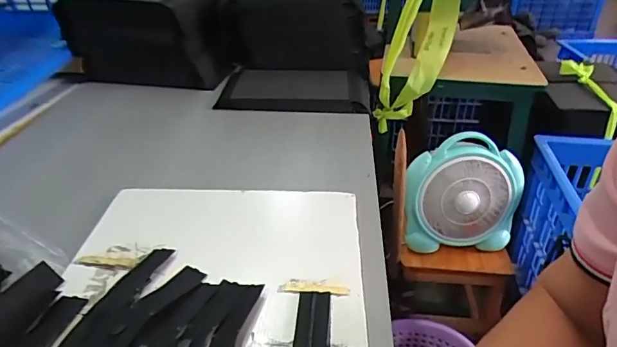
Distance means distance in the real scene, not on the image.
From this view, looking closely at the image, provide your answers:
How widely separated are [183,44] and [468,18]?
2.130 ft

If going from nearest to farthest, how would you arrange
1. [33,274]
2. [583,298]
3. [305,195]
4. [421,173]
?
[583,298]
[33,274]
[305,195]
[421,173]

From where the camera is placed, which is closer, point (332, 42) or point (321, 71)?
point (321, 71)

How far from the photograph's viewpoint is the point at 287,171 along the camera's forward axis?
1.076m

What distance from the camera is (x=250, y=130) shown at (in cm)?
92.3

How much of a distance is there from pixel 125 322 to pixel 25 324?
0.326 ft

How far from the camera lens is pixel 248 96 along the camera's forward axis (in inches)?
33.73

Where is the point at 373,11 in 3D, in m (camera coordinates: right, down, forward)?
(0.363, -0.904, 2.638)

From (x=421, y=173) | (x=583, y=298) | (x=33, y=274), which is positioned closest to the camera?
(x=583, y=298)

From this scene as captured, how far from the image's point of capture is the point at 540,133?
1.069m

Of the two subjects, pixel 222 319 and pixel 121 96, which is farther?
pixel 121 96

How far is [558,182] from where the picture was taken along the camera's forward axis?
0.978 m

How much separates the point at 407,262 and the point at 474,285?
0.147 metres

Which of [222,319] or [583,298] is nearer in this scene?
[583,298]

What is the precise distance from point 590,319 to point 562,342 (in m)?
0.031

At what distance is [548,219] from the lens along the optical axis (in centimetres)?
101.3

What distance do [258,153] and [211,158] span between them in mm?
104

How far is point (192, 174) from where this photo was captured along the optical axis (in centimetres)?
105.9

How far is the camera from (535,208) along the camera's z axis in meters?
1.090

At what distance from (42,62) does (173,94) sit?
345 mm

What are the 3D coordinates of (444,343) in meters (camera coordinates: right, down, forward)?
(0.290, 0.363, 1.012)

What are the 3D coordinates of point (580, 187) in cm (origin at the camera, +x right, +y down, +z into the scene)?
(62.7, 3.2, 109.1)

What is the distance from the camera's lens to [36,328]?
1.416ft
